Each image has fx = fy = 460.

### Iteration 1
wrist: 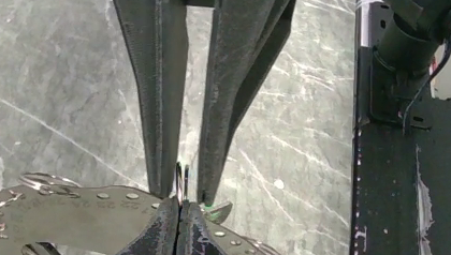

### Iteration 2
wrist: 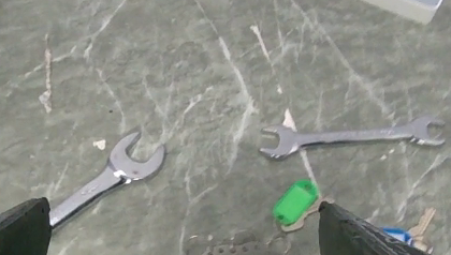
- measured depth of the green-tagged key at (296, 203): 39.5 cm
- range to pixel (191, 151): 42.4 cm
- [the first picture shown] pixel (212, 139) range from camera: 14.1 cm
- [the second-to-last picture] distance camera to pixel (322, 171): 48.6 cm
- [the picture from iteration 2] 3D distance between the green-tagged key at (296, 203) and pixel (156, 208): 12.0 cm
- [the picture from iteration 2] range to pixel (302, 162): 42.1 cm
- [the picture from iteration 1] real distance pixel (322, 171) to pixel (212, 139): 36.3 cm
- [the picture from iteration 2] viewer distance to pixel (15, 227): 11.8 cm
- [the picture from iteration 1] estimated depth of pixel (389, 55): 54.6 cm
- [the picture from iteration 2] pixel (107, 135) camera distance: 43.1 cm
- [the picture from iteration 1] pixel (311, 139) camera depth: 50.8 cm
